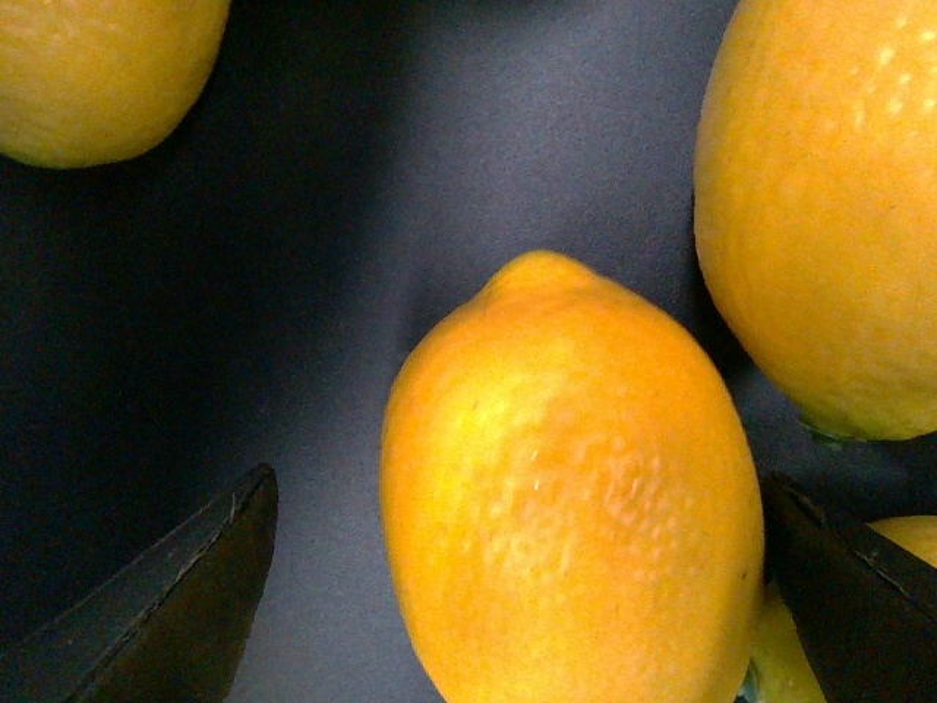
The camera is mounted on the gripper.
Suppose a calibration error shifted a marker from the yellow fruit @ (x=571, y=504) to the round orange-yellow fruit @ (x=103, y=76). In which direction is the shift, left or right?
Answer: Left
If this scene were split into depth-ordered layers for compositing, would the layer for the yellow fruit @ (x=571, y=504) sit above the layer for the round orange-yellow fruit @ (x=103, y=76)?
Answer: Yes
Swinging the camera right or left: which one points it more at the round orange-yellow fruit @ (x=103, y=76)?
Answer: Left
